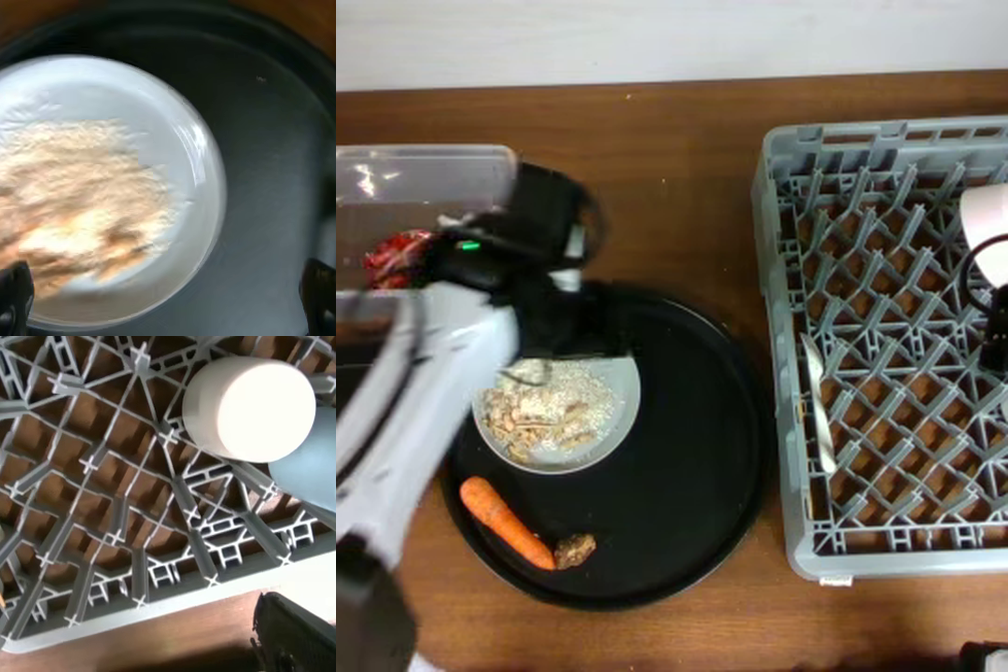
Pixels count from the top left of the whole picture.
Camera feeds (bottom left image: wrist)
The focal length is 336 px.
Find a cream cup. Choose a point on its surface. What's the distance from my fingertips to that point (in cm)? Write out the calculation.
Where the fingertips would meet: pixel (126, 608), depth: about 9.5 cm
Cream cup: pixel (247, 407), depth: about 19.0 cm
Forward = object depth - fingertip depth = 19.0 - 9.5 = 9.5 cm
Right of the fingertips: about 6.9 cm
Down from the fingertips: about -7.9 cm
Distance = sqrt(forward^2 + right^2 + down^2) = sqrt(9.5^2 + 6.9^2 + (-7.9)^2) = 14.2 cm
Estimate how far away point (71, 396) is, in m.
0.286
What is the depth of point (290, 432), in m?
0.193
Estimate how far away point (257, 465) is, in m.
0.293
